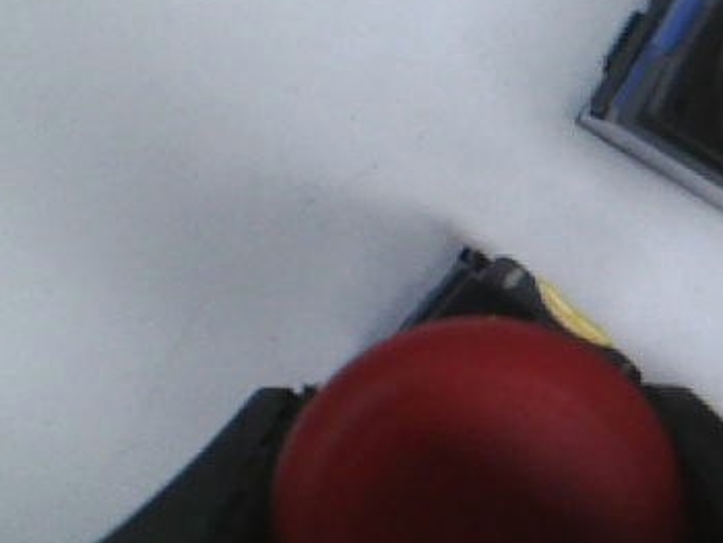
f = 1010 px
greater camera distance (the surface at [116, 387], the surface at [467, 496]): The surface at [116, 387].
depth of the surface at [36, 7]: 15.8 cm.
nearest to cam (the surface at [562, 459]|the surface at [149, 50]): The surface at [562, 459].
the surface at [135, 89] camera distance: 15.9 cm.
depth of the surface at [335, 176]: 16.2 cm.
